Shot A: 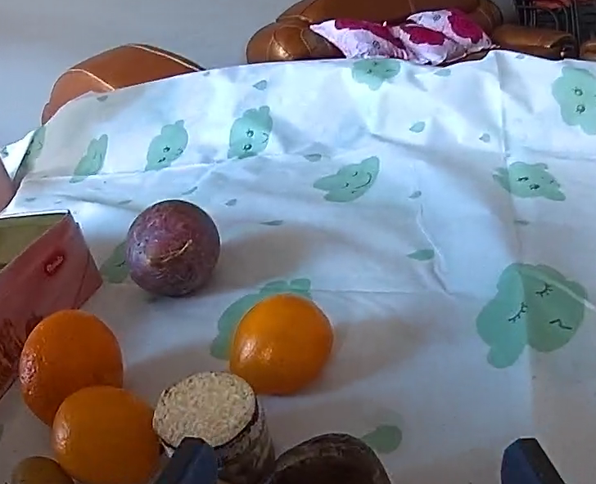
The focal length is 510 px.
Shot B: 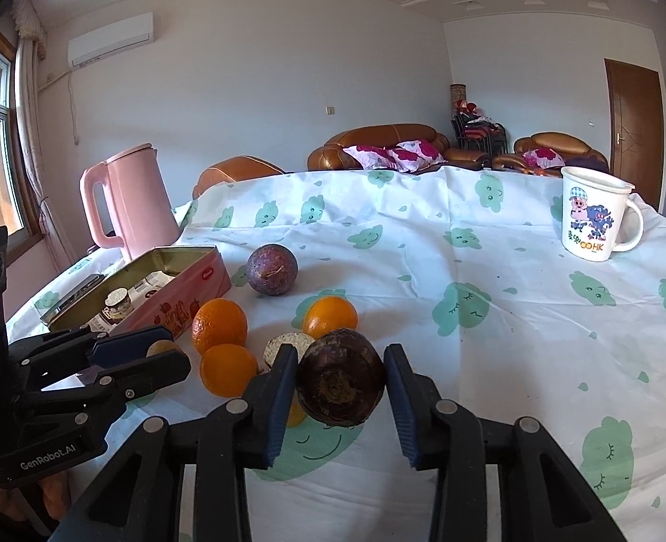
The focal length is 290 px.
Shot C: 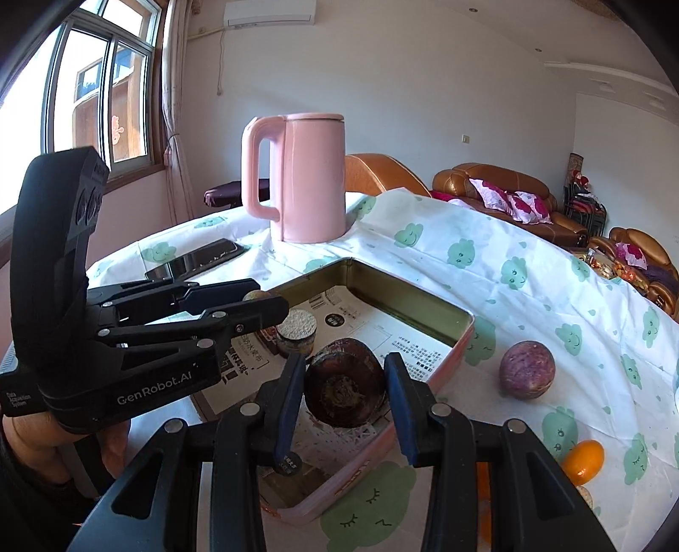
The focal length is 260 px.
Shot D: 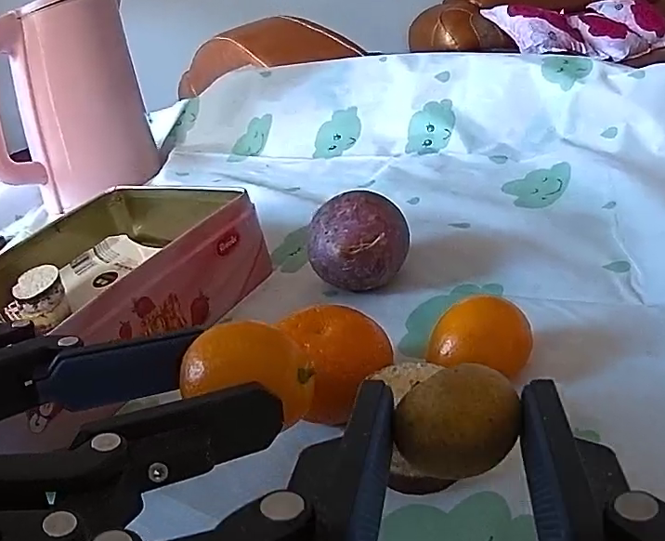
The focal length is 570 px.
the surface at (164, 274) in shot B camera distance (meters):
0.361
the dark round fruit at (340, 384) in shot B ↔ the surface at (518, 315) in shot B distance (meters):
0.165
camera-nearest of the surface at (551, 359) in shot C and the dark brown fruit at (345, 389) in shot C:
dark brown fruit at (345, 389) in shot C
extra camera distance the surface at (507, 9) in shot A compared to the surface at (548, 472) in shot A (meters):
3.759
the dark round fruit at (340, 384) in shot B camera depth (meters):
0.105
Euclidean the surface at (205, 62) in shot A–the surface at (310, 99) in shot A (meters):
2.462
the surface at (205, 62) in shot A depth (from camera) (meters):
2.670
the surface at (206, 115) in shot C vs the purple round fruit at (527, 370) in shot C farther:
surface at (206, 115) in shot C
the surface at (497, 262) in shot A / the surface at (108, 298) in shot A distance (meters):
0.209
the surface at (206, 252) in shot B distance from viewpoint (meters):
0.310
